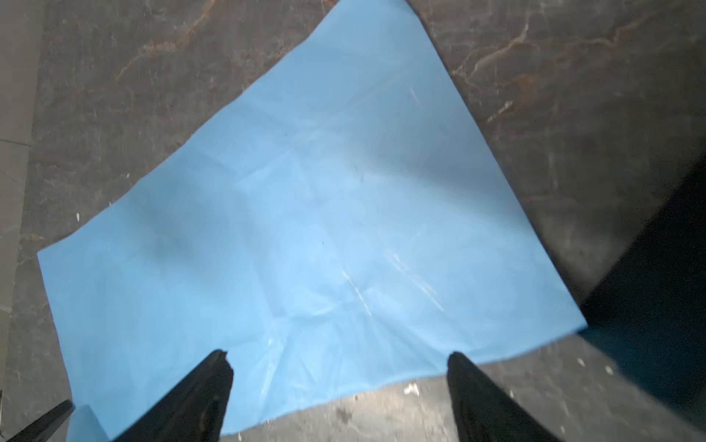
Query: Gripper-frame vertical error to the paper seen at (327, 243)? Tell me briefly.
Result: Shift 20 millimeters down.
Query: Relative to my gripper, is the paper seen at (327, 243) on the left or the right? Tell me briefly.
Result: Pretty sure it's left.
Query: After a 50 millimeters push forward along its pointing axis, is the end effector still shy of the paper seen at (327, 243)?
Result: yes
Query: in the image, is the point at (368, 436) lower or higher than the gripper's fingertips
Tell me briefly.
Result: The point at (368, 436) is lower in the image.
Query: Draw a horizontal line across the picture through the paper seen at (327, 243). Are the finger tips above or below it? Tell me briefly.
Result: The finger tips appear below the paper seen at (327, 243) in the picture.
